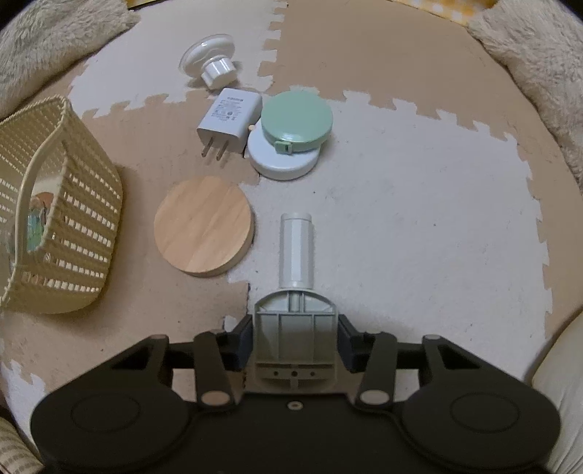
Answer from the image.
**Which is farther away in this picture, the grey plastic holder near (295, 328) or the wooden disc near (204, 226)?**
The wooden disc is the more distant one.

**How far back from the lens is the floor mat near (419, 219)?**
I'd estimate 18.7 cm.

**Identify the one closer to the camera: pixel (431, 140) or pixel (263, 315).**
Pixel (263, 315) is in front.

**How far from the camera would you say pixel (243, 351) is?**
Somewhere near 11.0 cm.

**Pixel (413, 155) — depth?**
Pixel (413, 155) sits about 20.0 cm away.

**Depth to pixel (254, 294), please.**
Estimated at 17.1 cm.

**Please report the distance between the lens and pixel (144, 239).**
It's about 17.6 cm away.

